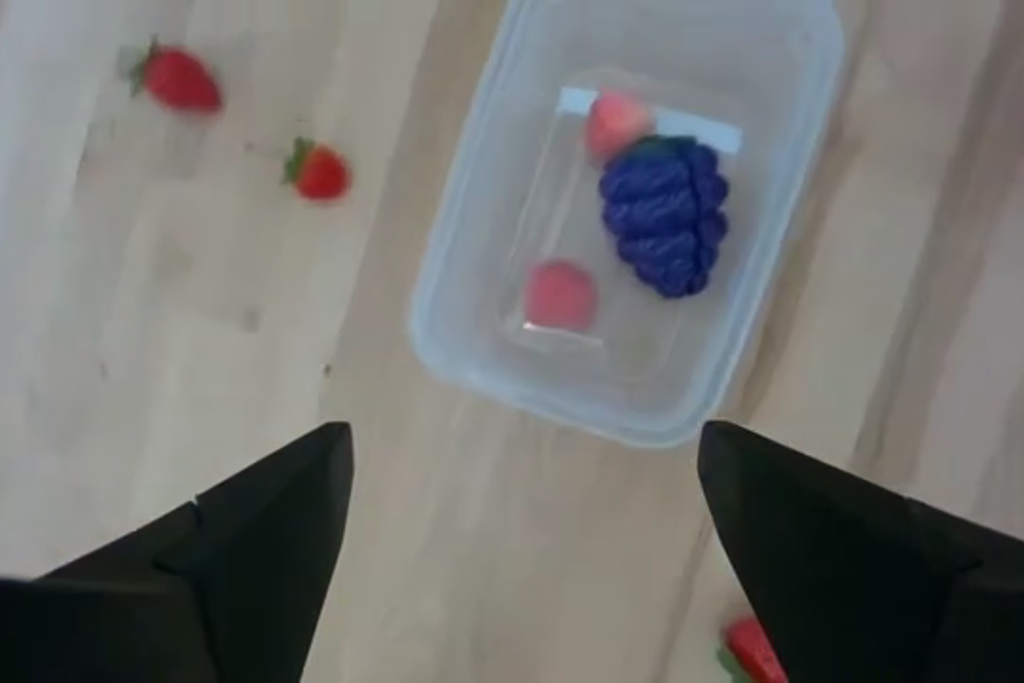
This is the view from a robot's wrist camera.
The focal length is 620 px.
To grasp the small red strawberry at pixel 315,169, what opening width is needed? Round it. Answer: 3 centimeters, roughly.
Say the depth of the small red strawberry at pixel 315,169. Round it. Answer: Roughly 30 centimeters.
